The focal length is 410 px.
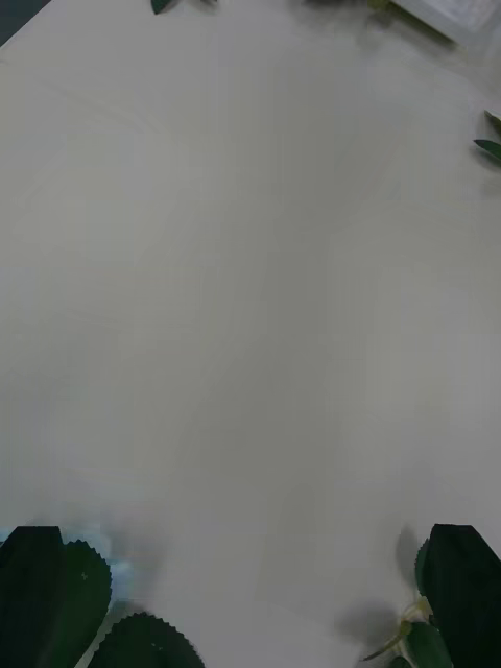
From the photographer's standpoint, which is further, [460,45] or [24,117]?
[460,45]

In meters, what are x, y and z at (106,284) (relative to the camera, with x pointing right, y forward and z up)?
(-0.132, 0.382, 0.047)

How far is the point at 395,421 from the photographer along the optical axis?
0.401 meters

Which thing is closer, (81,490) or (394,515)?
(81,490)

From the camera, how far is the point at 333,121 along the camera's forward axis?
51.7 centimetres

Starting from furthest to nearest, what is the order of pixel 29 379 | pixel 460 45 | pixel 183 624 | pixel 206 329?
pixel 460 45 → pixel 206 329 → pixel 29 379 → pixel 183 624

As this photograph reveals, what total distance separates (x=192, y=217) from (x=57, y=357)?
19.2 centimetres

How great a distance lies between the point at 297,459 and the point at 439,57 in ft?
2.084

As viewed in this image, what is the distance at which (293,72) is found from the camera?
531mm

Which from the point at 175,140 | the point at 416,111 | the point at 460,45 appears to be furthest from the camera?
the point at 460,45

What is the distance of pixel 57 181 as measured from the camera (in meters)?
0.406

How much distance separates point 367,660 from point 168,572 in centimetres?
17.8

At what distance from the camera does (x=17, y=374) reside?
1.117ft

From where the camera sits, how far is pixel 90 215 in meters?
0.402

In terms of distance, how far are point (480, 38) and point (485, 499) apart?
24.94 inches

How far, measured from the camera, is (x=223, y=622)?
0.315 meters

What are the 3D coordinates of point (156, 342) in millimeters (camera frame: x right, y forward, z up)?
(-84, 375, -8)

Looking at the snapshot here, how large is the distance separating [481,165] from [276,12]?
1.165 feet

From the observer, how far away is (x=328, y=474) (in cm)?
37.0

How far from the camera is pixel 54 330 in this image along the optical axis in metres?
0.359

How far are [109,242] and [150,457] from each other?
20.7cm

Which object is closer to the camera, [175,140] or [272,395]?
[272,395]

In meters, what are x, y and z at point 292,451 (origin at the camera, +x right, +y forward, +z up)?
(0.040, 0.370, -0.106)
